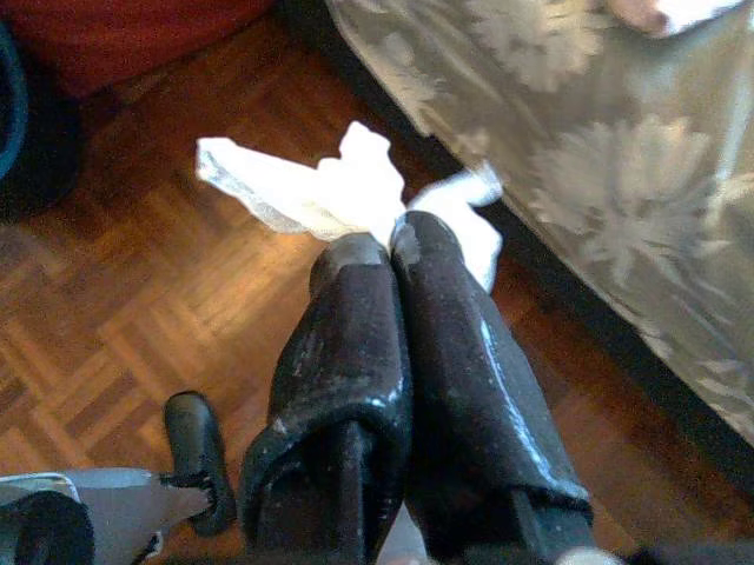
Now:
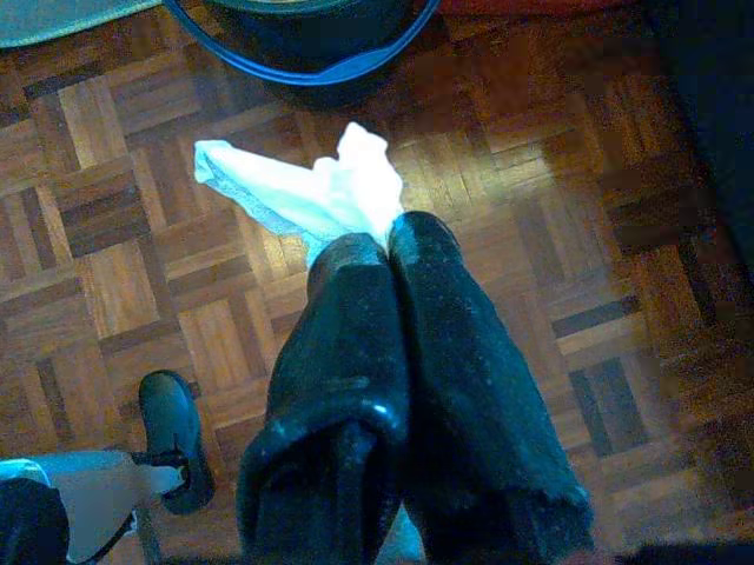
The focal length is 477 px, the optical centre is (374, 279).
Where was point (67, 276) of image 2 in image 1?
out of view
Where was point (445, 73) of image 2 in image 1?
[133, 136]
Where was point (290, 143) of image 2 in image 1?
[15, 255]
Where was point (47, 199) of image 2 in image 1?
out of view
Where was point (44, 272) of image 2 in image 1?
out of view
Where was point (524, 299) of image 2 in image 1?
[288, 304]
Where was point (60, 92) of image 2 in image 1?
out of view
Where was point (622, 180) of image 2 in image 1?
hidden
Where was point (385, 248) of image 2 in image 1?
moved
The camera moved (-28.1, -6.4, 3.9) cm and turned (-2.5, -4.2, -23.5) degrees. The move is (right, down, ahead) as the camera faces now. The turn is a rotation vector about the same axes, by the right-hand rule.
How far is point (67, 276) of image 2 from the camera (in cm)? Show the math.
In image 1: out of view, so can't triangulate
Depth by eye ≈ 68.1 cm
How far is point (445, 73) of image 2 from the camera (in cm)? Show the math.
In image 1: (133, 136)
Lens distortion: small
Corrected for the turn = (133, 136) rotated by (2.5, 4.2, 23.5) degrees = (250, 41)
Parallax in x = 250 - 445 = -195 px
Pixels from centre = 250 - 374 = -124 px
Depth = (focal length · move right - pixels from centre · move ahead) / parallax = (477 · (-28.1) - (-124) · 3.9) / (-195) = (-13403.7 - (-483.6)) / (-195) = -12920.1 / (-195) = 66.3 cm
